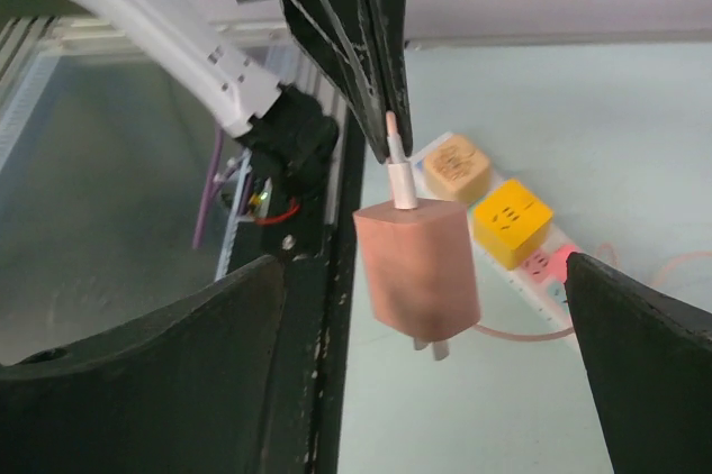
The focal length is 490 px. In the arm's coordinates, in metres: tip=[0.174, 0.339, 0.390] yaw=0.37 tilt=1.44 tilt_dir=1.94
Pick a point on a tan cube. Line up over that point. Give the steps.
Tan cube: pixel (413, 240)
Going straight down, the gripper lands at: (424, 269)
Gap right in the image ~ -0.003 m
Gap up in the image ~ 0.008 m
Image right, in the arm's axes = (cos(yaw), sin(yaw)) = (cos(0.37), sin(0.37)) = (0.932, 0.362)
Image up, in the arm's axes = (-sin(yaw), cos(yaw)) = (-0.362, 0.932)
Move = gap right * image right + gap up * image up = -0.003 * (0.932, 0.362) + 0.008 * (-0.362, 0.932) = (-0.006, 0.006) m
Goal = tip + move = (0.174, 0.339) + (-0.006, 0.006) = (0.168, 0.345) m
Distance to move = sqrt((-0.006)**2 + 0.006**2) = 0.008 m
Already lined up (within 0.02 m)? 0.008 < 0.02, so yes
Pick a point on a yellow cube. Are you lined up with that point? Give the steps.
Yellow cube: pixel (512, 215)
Going straight down, the gripper lands at: (424, 269)
Gap right in the image ~ 0.078 m
Gap up in the image ~ 0.180 m
Image right, in the arm's axes = (cos(yaw), sin(yaw)) = (cos(0.37), sin(0.37)) = (0.932, 0.362)
Image up, in the arm's axes = (-sin(yaw), cos(yaw)) = (-0.362, 0.932)
Move = gap right * image right + gap up * image up = 0.078 * (0.932, 0.362) + 0.180 * (-0.362, 0.932) = (0.008, 0.196) m
Goal = tip + move = (0.174, 0.339) + (0.008, 0.196) = (0.182, 0.535) m
Distance to move = sqrt(0.008**2 + 0.196**2) = 0.196 m
Lined up (within 0.02 m)? 0.196 >= 0.02, so no
